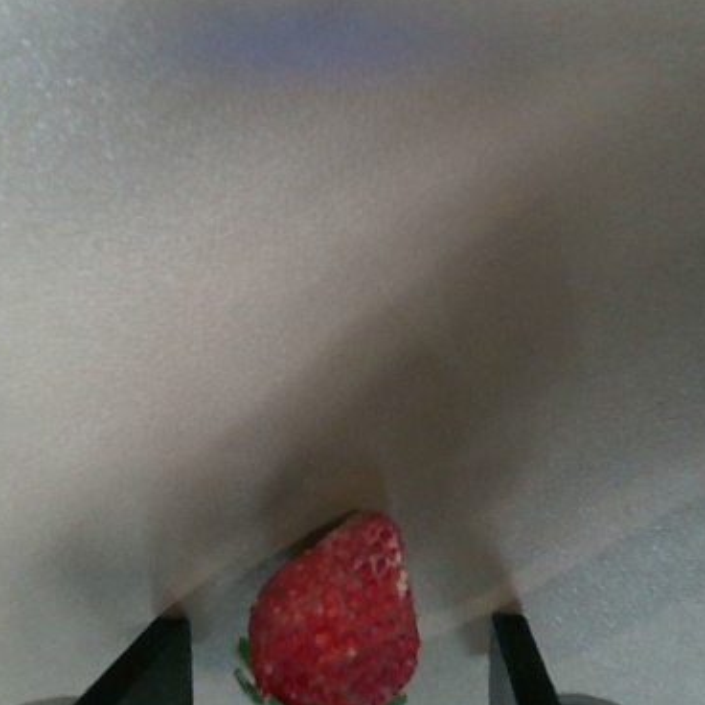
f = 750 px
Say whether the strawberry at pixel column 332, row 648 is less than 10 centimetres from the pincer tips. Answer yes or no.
yes
